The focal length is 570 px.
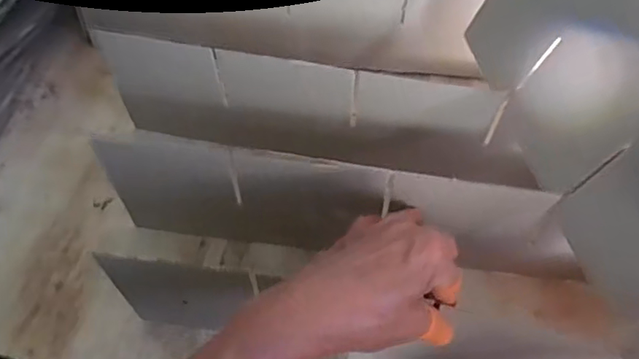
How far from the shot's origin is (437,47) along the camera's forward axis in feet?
1.896

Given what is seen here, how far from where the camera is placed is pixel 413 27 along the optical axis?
569mm

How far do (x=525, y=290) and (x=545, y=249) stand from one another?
5.2 centimetres

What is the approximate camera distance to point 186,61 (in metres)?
0.473

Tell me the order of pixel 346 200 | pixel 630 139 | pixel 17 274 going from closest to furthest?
pixel 630 139 < pixel 346 200 < pixel 17 274

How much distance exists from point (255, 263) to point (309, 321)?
0.772 ft

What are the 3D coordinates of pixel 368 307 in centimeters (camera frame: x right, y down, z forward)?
(2.4, 6.4, 28.5)

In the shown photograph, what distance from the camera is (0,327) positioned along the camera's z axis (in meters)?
0.460

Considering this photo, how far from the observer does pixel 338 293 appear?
0.282 m

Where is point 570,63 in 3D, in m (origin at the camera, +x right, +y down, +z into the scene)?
(0.169, -0.078, 0.384)

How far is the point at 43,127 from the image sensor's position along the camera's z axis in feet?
1.865

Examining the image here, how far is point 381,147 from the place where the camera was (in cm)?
52.7

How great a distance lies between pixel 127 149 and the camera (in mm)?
426

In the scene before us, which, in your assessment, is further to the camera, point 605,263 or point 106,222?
point 106,222

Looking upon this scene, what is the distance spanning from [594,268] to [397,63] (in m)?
0.310

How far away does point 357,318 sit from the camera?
0.282 m

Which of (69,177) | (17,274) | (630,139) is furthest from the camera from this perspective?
(69,177)

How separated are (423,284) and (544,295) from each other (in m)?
0.223

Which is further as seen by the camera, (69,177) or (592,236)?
(69,177)

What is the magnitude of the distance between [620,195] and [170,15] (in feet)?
1.483

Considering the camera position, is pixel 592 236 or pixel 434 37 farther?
pixel 434 37

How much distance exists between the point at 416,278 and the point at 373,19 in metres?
0.339

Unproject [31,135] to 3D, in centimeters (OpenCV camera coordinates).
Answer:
(-28.5, -4.4, 56.2)
